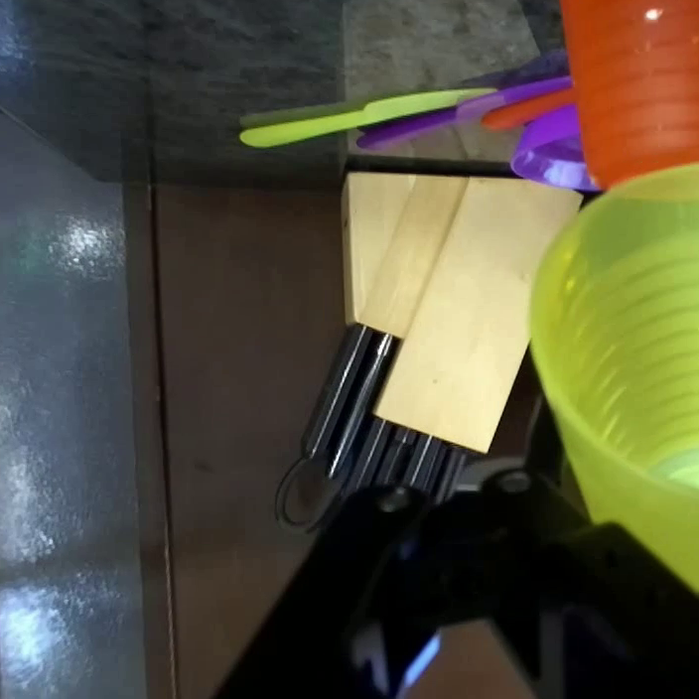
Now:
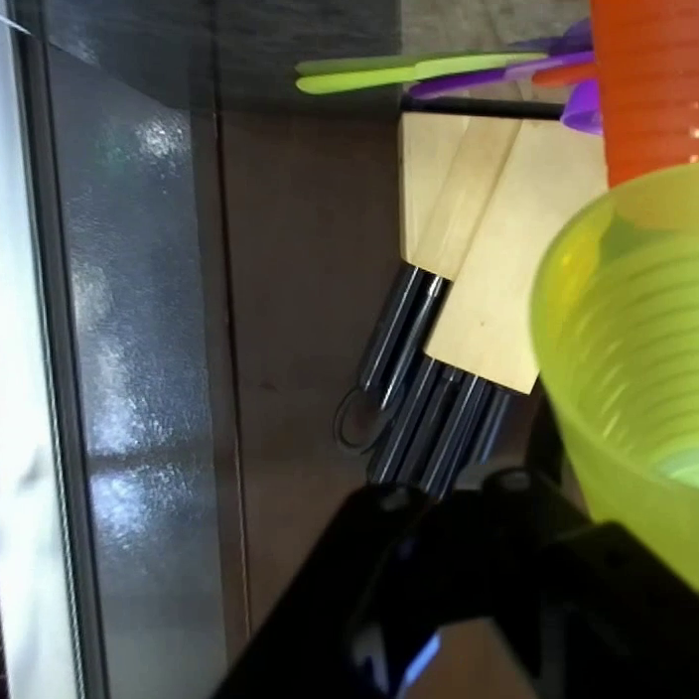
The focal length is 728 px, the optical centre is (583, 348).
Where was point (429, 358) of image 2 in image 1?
[380, 420]
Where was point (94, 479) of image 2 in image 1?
[0, 588]
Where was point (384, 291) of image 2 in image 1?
[329, 357]
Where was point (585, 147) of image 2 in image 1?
[532, 201]
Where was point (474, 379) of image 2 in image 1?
[428, 440]
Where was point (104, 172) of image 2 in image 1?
[25, 248]
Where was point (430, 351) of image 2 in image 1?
[381, 413]
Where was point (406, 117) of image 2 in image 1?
[351, 178]
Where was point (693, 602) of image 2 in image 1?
on the gripper
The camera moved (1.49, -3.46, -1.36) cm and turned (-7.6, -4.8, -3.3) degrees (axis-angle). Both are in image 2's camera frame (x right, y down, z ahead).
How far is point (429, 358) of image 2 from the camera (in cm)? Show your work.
Same point in image 1: (380, 420)
Lens distortion: small
Corrected for the turn = (380, 420) rotated by (7.6, 4.8, 3.3) degrees = (444, 313)
Parallax in y = 313 - 358 = -45 px
Pixels from centre = 313 - 348 = -35 px
Depth = (focal length × move down - pixels from centre × move ahead) / parallax = (728 × (-3.46) - (-35) × (-1.36)) / (-45) = (-2518.88 - 47.6) / (-45) = -2566.48 / (-45) = 57.0 cm
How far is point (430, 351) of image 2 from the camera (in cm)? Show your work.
Same point in image 1: (381, 413)
Lens distortion: small
Corrected for the turn = (381, 413) rotated by (7.6, 4.8, 3.3) degrees = (445, 306)
Parallax in y = 306 - 351 = -45 px
Pixels from centre = 306 - 348 = -42 px
Depth = (focal length × move down - pixels from centre × move ahead) / parallax = (728 × (-3.46) - (-42) × (-1.36)) / (-45) = (-2518.88 - 57.12) / (-45) = -2576 / (-45) = 57.2 cm
